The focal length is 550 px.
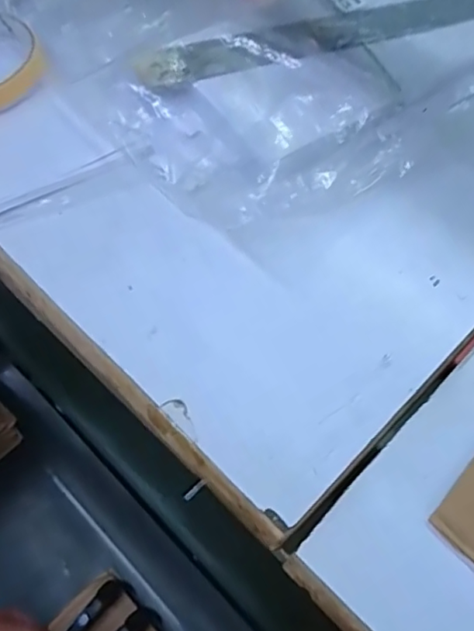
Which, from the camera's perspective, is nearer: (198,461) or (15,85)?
(198,461)

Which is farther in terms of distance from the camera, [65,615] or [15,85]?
[65,615]

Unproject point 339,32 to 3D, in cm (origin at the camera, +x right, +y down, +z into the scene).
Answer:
(5.6, -15.3, 30.3)

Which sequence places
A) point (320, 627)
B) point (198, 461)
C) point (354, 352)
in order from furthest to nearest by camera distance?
1. point (320, 627)
2. point (354, 352)
3. point (198, 461)

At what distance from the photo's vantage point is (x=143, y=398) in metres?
0.207

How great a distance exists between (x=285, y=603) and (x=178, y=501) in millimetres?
166

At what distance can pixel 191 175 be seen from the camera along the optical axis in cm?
26.0

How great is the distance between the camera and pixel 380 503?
0.191 metres

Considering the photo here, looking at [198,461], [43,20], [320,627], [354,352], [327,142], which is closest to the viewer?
[198,461]

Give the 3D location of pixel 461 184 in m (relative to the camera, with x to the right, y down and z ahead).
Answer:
(0.109, -0.063, 0.263)

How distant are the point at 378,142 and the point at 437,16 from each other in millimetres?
128

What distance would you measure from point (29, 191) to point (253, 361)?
131mm

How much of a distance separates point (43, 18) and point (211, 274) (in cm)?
19.5

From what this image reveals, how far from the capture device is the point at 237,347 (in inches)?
8.65

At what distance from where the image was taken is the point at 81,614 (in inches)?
21.07

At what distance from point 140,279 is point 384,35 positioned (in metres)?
0.203

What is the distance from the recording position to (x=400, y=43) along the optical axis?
309 mm

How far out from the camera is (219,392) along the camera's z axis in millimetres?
209

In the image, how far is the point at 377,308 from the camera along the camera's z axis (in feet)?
0.742

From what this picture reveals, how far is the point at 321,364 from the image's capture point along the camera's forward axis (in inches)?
8.48

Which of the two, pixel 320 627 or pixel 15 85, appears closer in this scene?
pixel 15 85

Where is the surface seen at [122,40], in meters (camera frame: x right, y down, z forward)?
(-0.060, -0.145, 0.299)

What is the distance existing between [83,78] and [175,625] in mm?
523
